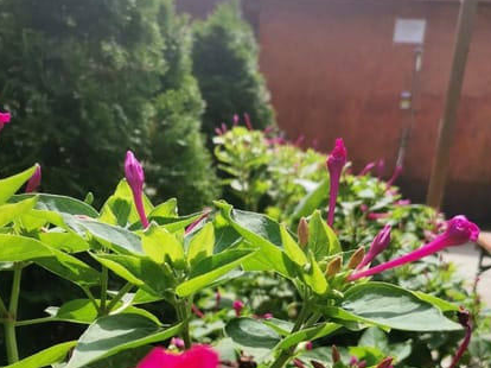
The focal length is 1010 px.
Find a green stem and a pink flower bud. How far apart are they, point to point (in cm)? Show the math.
Green stem: pixel (13, 328), depth ≈ 30.8 cm
Pink flower bud: pixel (335, 176), depth ≈ 30.4 cm
Difference across the image ≈ 10.8 cm
Depth difference = 30.8 − 30.4 = 0.4 cm
Total distance = √(difference across the image² + depth difference²) = √(10.8² + 0.4²) = 10.8 cm
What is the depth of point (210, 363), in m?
0.193
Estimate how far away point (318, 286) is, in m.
0.264
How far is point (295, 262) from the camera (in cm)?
26.8
